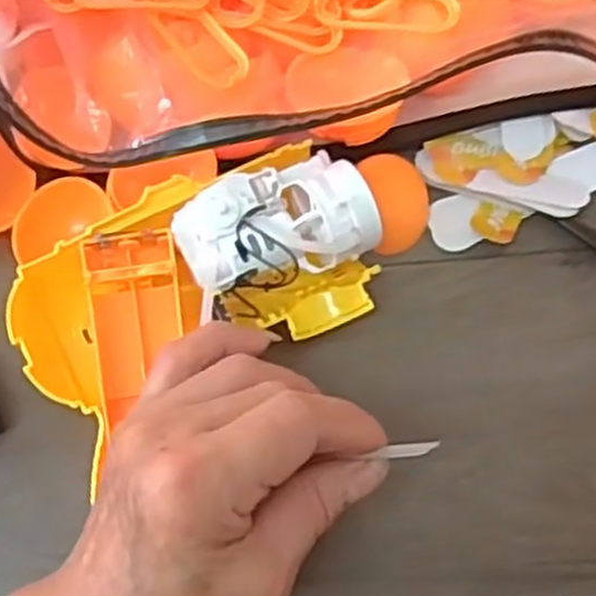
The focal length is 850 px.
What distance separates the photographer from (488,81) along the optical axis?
368 millimetres

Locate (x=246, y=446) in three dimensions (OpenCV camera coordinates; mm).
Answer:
(-14, 40, 225)

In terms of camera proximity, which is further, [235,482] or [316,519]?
[316,519]

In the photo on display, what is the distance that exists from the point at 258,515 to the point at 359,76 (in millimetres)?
172

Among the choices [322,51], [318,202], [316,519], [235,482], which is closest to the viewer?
[235,482]

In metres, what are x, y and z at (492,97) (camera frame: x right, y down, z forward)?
(0.081, -0.084, 0.370)

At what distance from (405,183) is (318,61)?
6.2 centimetres

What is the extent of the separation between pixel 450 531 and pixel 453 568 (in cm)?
1.3

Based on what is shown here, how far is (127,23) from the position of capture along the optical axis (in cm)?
33.0

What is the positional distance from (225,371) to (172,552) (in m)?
0.066

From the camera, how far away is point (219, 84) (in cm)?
31.5

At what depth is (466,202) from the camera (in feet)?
1.174

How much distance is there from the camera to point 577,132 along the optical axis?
0.364m

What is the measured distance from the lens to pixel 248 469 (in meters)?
0.225

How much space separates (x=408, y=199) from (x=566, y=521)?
137 mm

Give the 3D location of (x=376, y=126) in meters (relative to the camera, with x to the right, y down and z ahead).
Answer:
(0.031, -0.068, 0.347)

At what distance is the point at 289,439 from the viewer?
0.761ft

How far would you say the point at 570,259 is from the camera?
353 millimetres

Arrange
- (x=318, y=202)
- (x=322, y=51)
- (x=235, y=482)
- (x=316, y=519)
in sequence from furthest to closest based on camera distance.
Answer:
(x=322, y=51), (x=318, y=202), (x=316, y=519), (x=235, y=482)

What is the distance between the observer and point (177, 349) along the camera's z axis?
0.274 metres

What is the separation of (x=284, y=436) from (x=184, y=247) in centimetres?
10.2

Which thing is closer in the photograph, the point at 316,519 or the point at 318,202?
the point at 316,519

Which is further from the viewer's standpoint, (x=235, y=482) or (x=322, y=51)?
(x=322, y=51)
